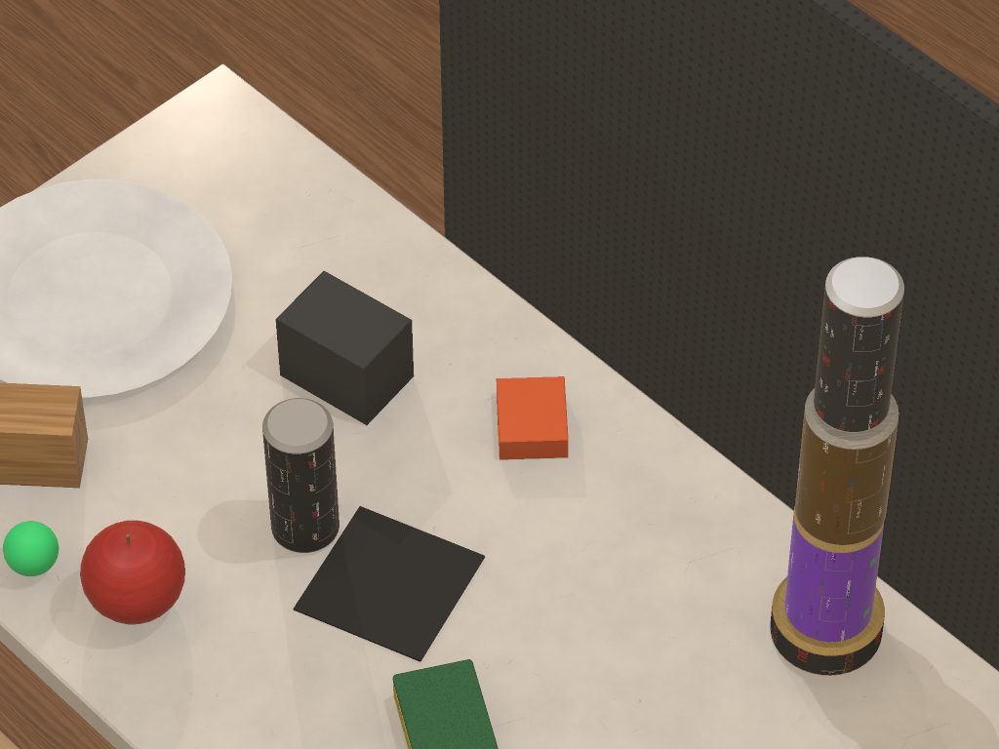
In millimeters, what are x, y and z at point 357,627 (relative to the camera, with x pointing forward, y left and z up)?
(2758, 108, -193)

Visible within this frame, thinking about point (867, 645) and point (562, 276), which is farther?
point (562, 276)

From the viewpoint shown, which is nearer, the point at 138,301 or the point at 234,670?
the point at 234,670

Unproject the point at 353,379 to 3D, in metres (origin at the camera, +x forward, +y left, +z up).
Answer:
(2.849, 0.115, -0.004)

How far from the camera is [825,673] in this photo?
272.4 centimetres

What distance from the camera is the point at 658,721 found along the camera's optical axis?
8.878 feet

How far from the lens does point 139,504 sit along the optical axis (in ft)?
9.304

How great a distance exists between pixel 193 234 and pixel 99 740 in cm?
76.6

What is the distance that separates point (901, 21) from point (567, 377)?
1.412 meters

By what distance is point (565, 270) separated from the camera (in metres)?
3.460

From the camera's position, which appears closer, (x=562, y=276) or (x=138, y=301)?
(x=138, y=301)

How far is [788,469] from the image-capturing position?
3354 mm

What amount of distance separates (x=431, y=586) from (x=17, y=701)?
0.945m

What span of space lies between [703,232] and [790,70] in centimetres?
28.3

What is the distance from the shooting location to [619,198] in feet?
10.851

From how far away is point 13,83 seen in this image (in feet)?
13.598

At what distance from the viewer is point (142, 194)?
9.921ft
